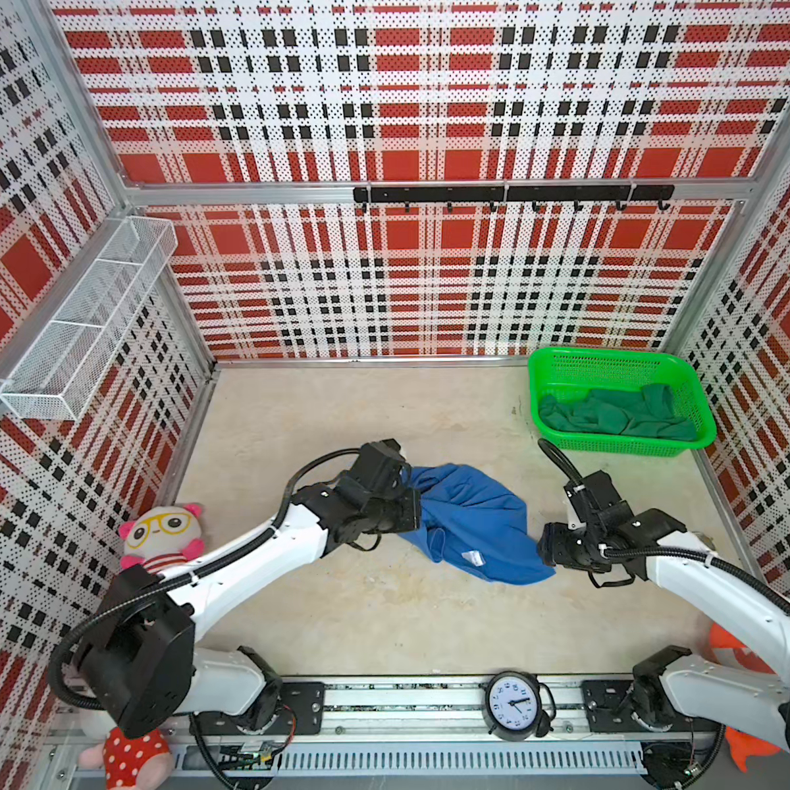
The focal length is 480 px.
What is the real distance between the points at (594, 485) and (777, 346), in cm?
51.8
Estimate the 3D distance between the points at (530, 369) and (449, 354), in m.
0.247
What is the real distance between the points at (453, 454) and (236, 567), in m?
0.641
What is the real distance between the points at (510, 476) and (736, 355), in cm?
53.1
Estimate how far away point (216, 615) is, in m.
0.463
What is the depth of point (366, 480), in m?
0.638
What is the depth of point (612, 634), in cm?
82.4
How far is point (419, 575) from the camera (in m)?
0.891
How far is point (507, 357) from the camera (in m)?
1.290
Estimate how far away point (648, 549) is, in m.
0.572
